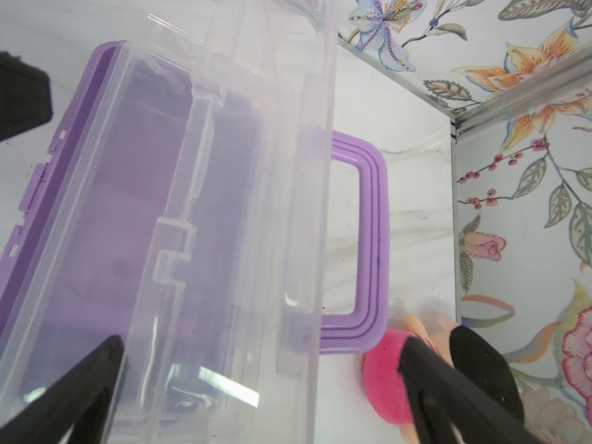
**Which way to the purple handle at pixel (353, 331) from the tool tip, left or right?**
Hmm, right.

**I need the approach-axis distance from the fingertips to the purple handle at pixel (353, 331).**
About 4.8cm, forward only.

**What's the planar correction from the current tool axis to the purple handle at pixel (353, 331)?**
It's 5.5cm to the right and 4.9cm down in the gripper's frame.

